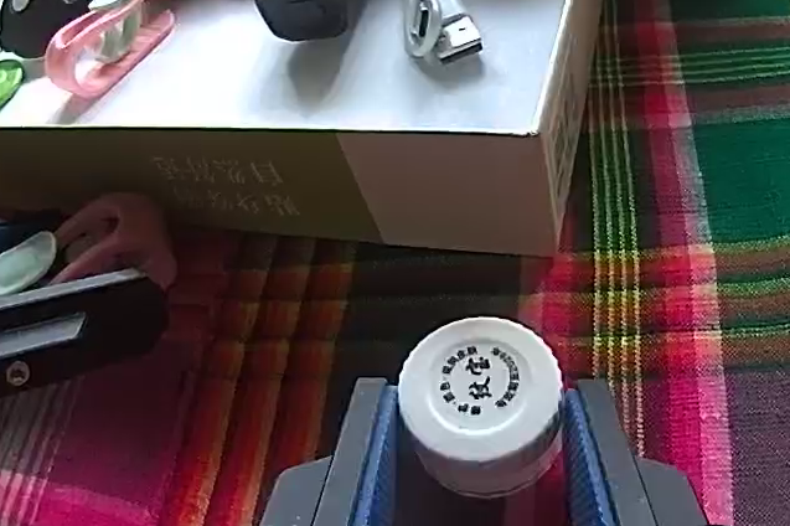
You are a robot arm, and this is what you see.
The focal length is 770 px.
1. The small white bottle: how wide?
about 2.5 centimetres
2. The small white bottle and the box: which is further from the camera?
the box
